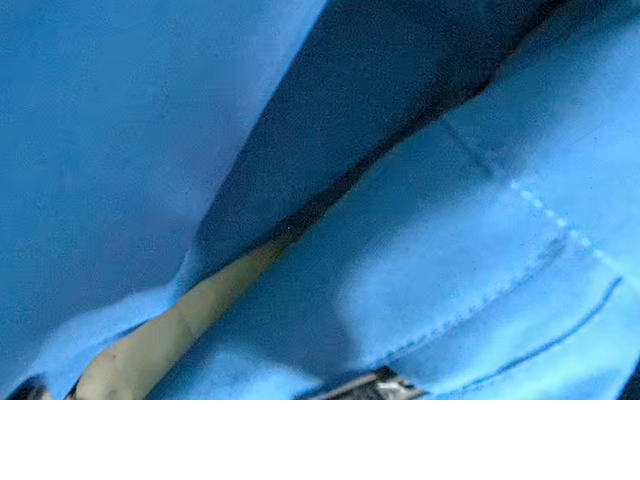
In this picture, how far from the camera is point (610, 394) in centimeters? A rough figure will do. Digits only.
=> 15
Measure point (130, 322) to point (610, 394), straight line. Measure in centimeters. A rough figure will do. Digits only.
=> 13
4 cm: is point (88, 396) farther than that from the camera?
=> Yes
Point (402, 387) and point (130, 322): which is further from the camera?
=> point (402, 387)
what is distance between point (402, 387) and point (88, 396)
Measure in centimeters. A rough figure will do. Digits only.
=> 7
